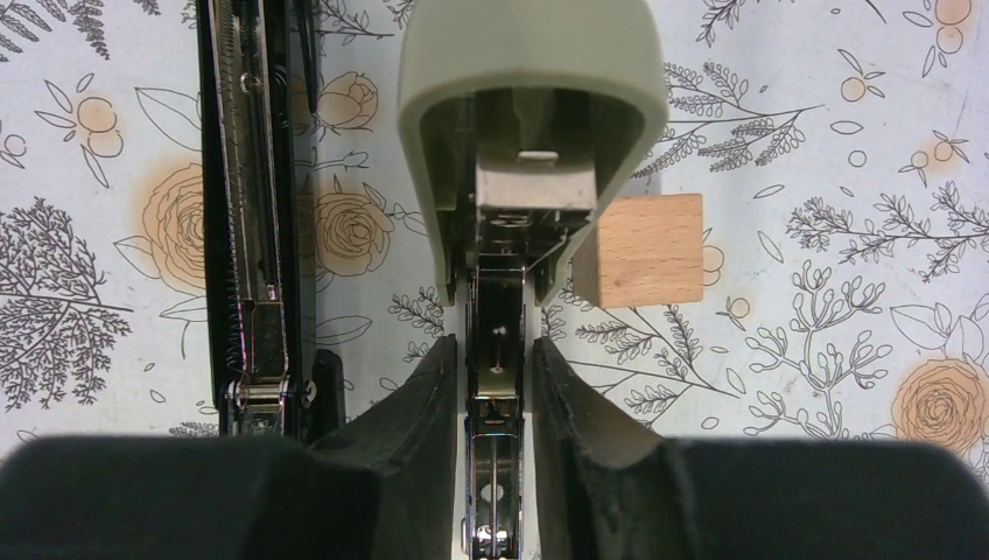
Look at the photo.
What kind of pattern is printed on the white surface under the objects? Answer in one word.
Floral
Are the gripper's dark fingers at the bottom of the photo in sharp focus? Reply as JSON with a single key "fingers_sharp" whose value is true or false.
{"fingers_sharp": false}
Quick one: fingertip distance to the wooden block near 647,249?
0.051 meters
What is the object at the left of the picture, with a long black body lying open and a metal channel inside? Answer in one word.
Stapler
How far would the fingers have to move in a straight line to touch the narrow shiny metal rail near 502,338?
0.025 meters
